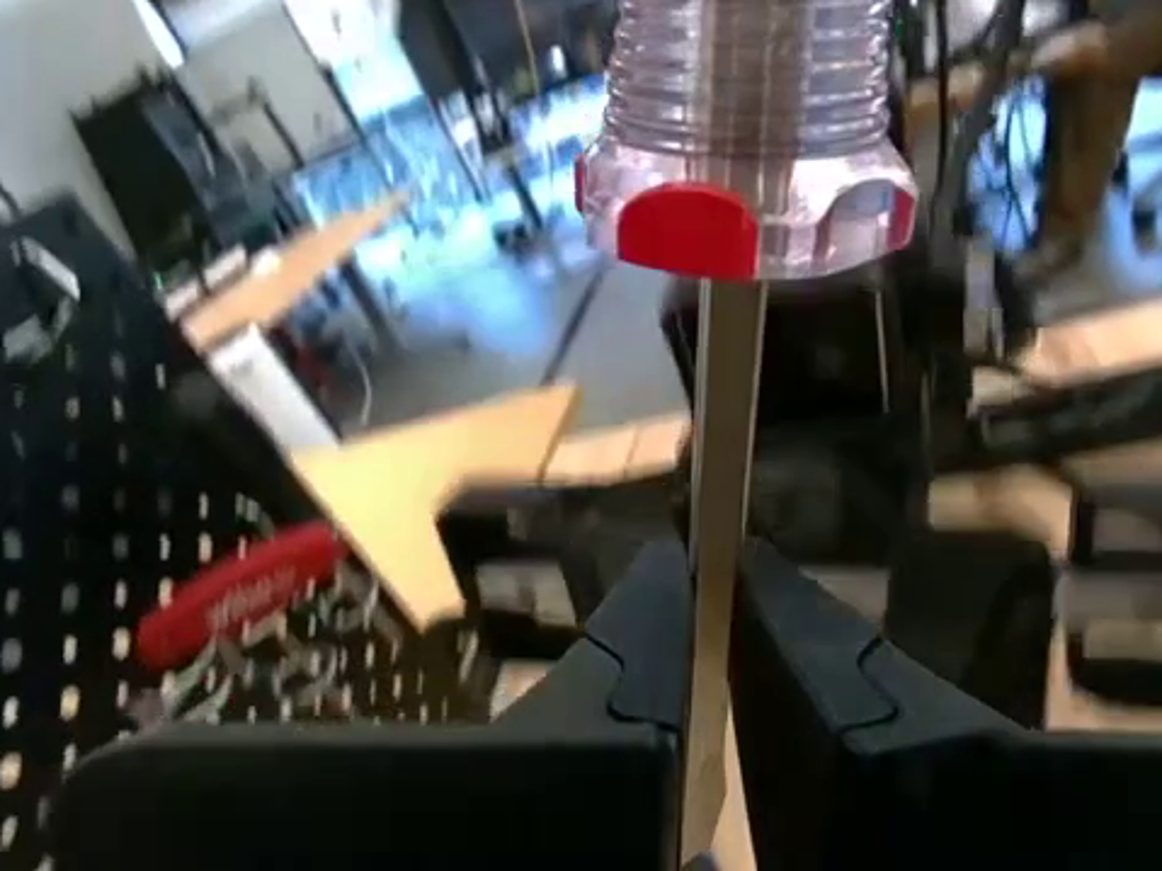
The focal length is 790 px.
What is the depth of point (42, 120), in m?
3.70
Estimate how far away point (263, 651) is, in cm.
30.9
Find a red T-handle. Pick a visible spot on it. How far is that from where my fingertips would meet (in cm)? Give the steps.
Where the fingertips would meet: pixel (703, 579), depth ≈ 11.0 cm
Red T-handle: pixel (248, 583), depth ≈ 28.0 cm
Ahead = object depth - fingertip depth = 28.0 - 11.0 = 17.0 cm
Right of the fingertips ≈ -14.7 cm
Down from the fingertips ≈ 3.2 cm
Distance = √(ahead² + right² + down²) = √(17.0² + (-14.7)² + 3.2²) = 22.7 cm
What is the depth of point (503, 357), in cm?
345.3
